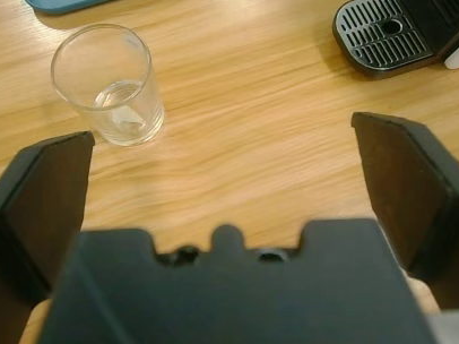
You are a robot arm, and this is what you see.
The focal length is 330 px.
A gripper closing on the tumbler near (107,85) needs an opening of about 70 mm.
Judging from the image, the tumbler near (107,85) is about 102 mm long.
